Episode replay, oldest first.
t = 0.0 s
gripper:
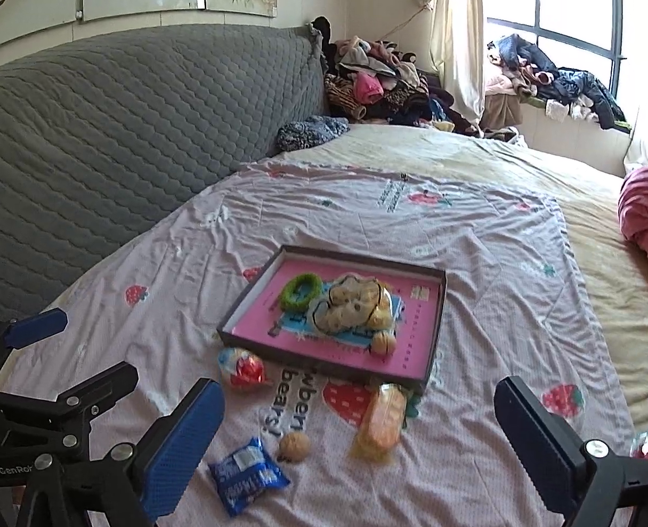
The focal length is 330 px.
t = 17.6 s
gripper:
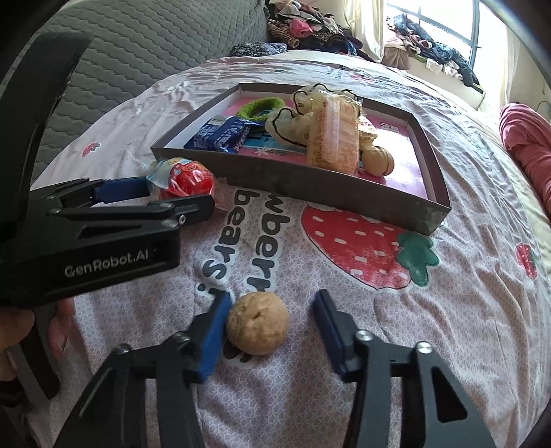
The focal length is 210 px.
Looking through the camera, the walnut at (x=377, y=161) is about 6.6 inches away.
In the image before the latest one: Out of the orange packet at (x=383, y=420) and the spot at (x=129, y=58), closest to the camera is the orange packet at (x=383, y=420).
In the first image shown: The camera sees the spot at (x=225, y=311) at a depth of 20.7 inches.
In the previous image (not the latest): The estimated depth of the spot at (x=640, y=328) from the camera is 15.0 inches.
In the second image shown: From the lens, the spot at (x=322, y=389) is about 3.4 inches away.
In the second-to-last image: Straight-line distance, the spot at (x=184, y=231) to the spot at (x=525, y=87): 103.2 inches.
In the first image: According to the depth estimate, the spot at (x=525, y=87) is 77.3 inches from the camera.
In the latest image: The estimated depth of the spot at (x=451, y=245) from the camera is 5.6 inches.
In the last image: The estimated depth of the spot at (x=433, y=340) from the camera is 3.8 inches.
